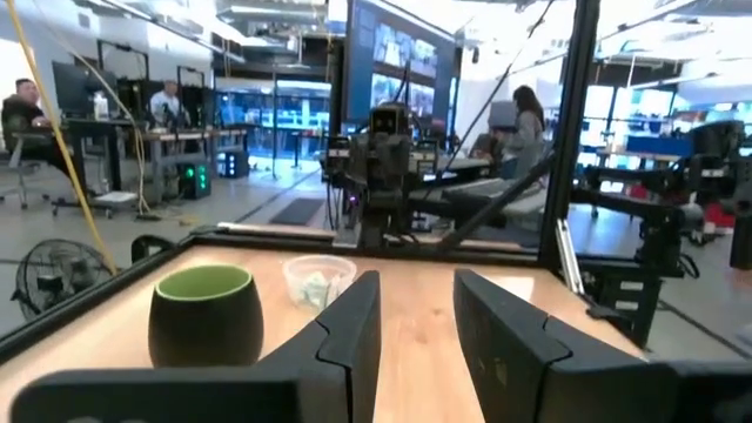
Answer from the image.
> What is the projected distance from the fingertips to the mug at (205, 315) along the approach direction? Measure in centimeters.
17.8 centimeters
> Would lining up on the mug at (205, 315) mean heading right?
no
